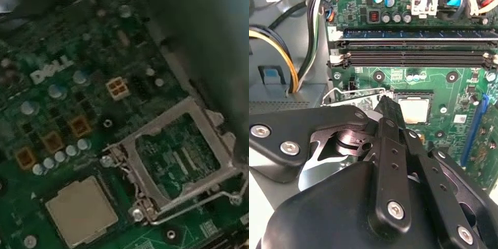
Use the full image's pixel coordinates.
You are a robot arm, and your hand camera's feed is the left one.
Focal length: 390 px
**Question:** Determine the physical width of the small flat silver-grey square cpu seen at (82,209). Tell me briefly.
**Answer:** The small flat silver-grey square cpu seen at (82,209): about 3.3 cm.

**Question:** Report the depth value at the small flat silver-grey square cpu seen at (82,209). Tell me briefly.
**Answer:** Maybe 22.2 cm.

